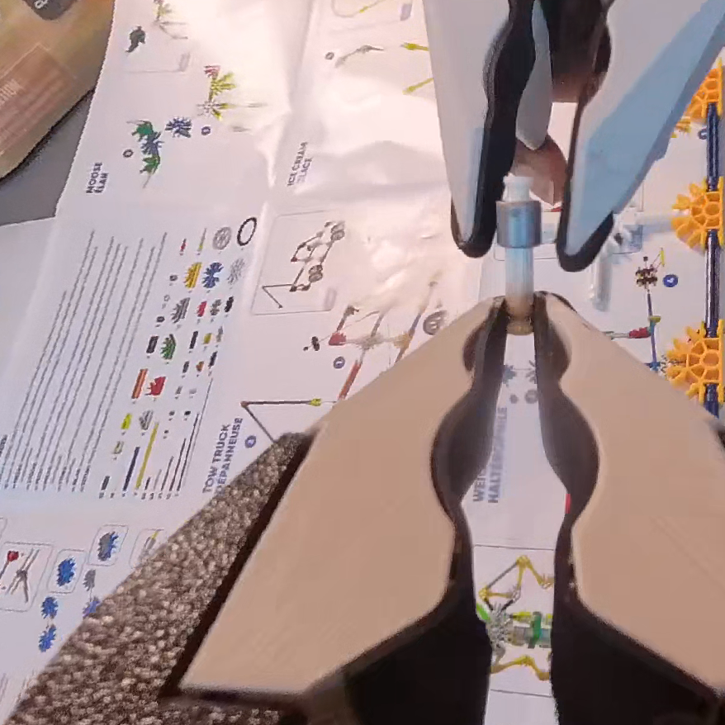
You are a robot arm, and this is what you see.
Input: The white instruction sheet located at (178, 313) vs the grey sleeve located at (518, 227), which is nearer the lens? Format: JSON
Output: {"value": "grey sleeve"}
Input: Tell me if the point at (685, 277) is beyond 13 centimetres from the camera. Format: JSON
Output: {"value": true}
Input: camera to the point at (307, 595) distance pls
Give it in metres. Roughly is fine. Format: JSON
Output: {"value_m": 0.08}
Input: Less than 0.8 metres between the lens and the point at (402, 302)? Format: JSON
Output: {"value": true}
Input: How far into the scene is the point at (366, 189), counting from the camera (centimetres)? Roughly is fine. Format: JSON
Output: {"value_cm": 39}
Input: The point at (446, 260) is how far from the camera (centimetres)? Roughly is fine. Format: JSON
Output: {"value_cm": 35}
